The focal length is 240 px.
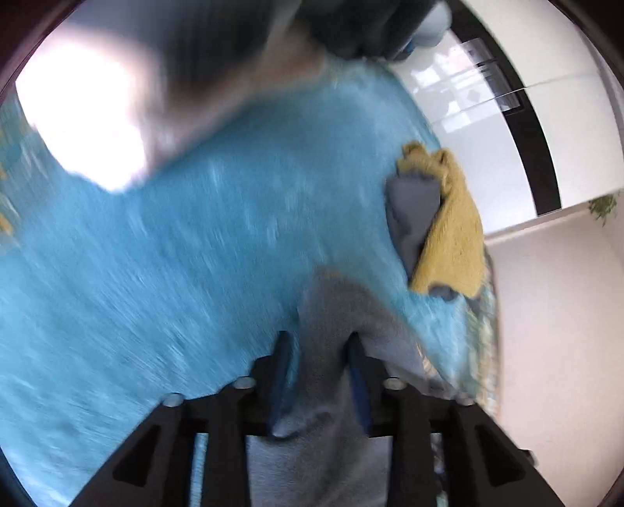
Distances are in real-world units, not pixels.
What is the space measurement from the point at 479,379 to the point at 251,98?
751 mm

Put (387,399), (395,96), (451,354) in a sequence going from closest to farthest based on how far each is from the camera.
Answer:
(387,399) → (451,354) → (395,96)

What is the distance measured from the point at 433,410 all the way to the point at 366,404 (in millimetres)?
24

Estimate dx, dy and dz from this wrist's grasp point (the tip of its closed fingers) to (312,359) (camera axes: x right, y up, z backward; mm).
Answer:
(-1, -15, -3)

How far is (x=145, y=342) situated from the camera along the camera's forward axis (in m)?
0.086

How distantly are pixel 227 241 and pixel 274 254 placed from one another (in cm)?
3.2

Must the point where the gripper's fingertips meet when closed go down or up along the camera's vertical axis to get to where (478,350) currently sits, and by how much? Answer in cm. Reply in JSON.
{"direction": "down", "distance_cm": 17.8}

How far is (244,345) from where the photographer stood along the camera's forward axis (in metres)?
0.120

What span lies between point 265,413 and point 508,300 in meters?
3.152

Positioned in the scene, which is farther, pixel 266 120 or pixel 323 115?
pixel 323 115

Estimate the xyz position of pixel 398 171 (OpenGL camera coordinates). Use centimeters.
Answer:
(14.1, 17.1, -36.0)

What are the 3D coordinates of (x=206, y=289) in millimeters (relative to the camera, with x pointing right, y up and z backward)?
(-55, -8, -113)

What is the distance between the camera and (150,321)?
0.090 metres

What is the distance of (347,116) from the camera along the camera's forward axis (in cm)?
29.8

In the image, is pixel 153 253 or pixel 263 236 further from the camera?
pixel 263 236

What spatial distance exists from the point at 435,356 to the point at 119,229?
0.357 metres

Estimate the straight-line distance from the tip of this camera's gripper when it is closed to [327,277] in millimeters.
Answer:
49

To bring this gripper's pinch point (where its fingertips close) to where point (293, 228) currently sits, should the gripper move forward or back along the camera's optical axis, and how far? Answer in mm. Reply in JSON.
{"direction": "forward", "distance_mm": 35}

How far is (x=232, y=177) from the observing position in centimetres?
13.9

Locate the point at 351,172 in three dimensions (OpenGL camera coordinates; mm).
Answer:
(42, 113, -250)

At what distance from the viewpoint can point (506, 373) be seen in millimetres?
1673

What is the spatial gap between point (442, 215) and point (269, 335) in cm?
24.2

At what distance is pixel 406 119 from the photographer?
626 mm

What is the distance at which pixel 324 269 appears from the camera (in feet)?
0.571

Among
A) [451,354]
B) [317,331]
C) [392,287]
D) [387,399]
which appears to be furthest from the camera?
[451,354]

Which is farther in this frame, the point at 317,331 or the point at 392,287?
the point at 392,287

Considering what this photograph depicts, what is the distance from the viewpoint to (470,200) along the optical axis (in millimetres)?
284
